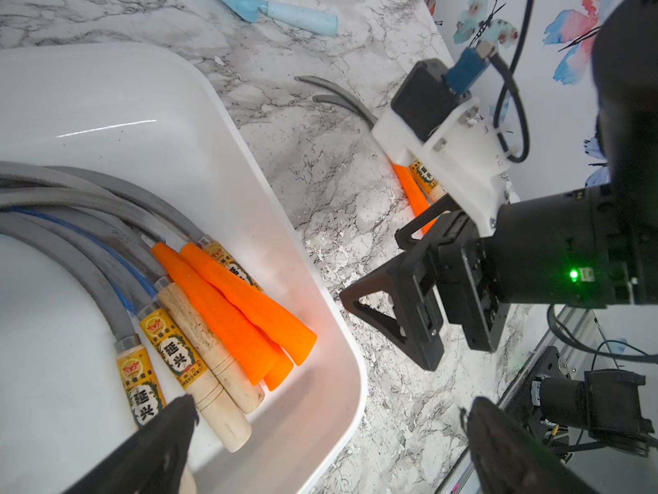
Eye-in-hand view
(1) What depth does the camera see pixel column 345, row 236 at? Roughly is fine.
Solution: 366 mm
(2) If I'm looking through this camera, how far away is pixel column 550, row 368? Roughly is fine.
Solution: 485 mm
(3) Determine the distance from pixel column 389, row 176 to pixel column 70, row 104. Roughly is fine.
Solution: 372 mm
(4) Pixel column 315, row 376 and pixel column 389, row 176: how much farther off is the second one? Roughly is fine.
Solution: 139 mm
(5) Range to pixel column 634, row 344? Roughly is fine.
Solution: 591 mm
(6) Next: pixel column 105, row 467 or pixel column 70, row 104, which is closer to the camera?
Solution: pixel column 105, row 467
